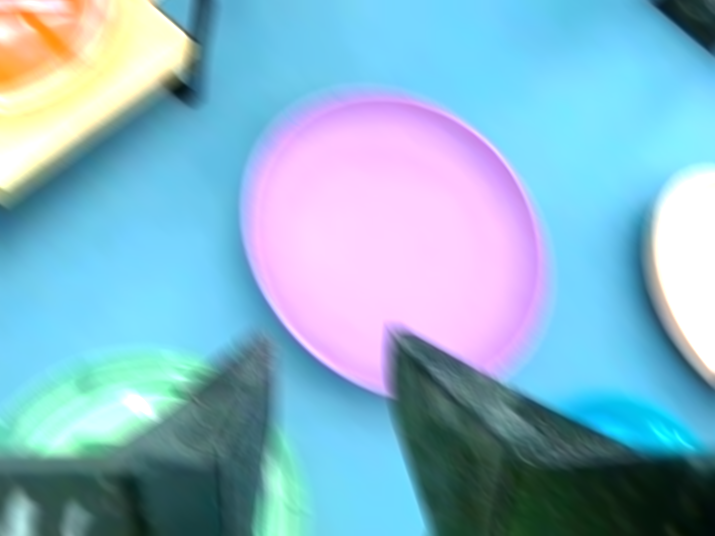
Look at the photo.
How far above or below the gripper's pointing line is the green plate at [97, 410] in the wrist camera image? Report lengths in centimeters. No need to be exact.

down by 9 centimetres

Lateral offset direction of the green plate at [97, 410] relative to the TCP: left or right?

left

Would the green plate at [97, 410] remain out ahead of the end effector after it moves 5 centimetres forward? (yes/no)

yes

